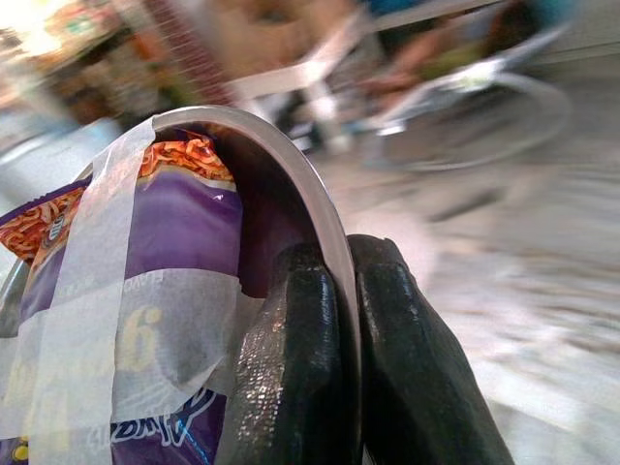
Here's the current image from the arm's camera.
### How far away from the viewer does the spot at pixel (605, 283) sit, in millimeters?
817 mm

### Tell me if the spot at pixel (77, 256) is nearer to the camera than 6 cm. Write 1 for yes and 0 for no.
0

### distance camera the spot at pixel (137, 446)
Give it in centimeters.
8.2 cm

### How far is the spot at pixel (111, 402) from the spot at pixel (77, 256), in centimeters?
4.6 cm

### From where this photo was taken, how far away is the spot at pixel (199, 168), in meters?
0.119 m

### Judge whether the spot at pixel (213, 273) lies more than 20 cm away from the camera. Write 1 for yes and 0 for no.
0

